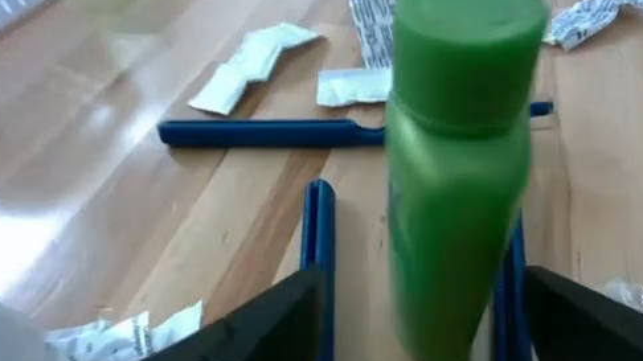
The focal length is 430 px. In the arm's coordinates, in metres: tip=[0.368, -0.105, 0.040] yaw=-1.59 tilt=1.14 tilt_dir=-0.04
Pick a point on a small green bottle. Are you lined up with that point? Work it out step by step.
Small green bottle: at (455, 173)
Where the gripper would land if it went straight down: (424, 291)
Offset right in the image ≈ -0.003 m
Offset up in the image ≈ -0.016 m, ignoring height (the point only appears above the landing spot because of the viewpoint)
Image right, in the arm's axes = (cos(yaw), sin(yaw)) = (cos(-1.59), sin(-1.59)) = (-0.019, -1.000)
Image up, in the arm's axes = (-sin(yaw), cos(yaw)) = (1.000, -0.019)
Move = offset right × image right + offset up × image up = -0.003 × (-0.019, -1.000) + (-0.016) × (1.000, -0.019) = (-0.016, 0.003) m
New position = tip + move = (0.368, -0.105) + (-0.016, 0.003) = (0.352, -0.102) m
Distance to move = √((-0.016)² + 0.003²) = 0.016 m
Lined up (within 0.02 m)? 0.016 < 0.02, so yes
